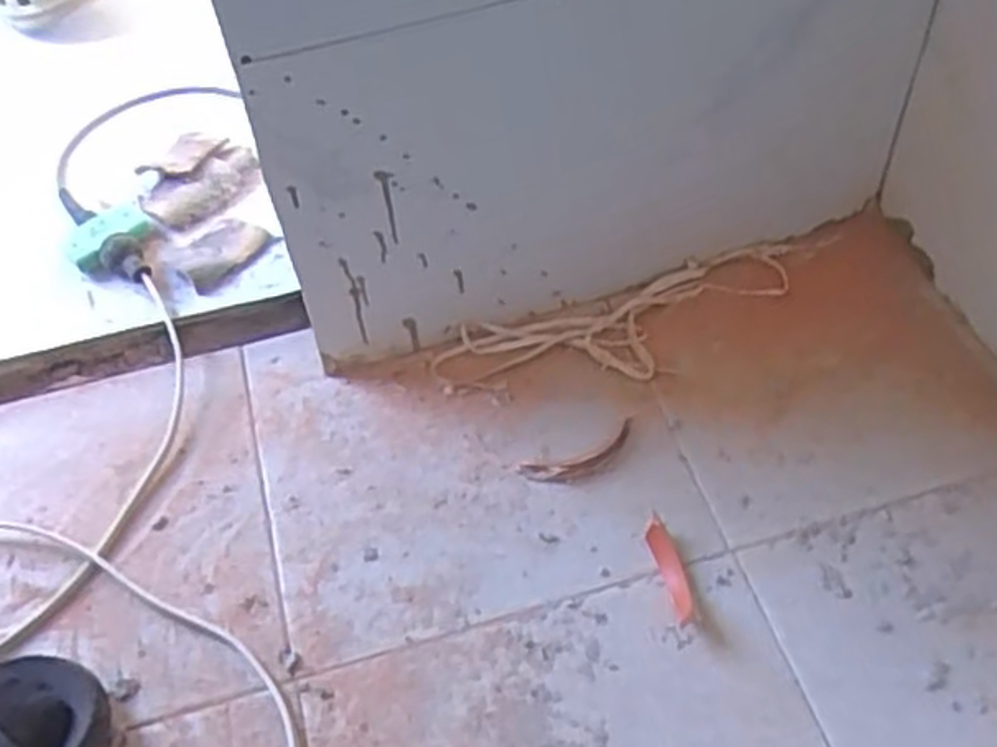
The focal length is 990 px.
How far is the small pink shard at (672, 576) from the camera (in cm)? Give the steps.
Edge pixels: (650, 519), (691, 619)
Actual span ≈ 7.1 cm
Apparent span = √((691 - 650)² + (619 - 519)²) = 108 px
Depth = focal length · actual span / apparent span = 990 · 7.1 / 108 = 65.1 cm
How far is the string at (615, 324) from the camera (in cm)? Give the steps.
Edge pixels: (437, 378), (789, 282)
Actual span ≈ 29.2 cm
Apparent span = √((789 - 437)² + (378 - 282)²) = 365 px
Depth = focal length · actual span / apparent span = 990 · 29.2 / 365 = 79.2 cm
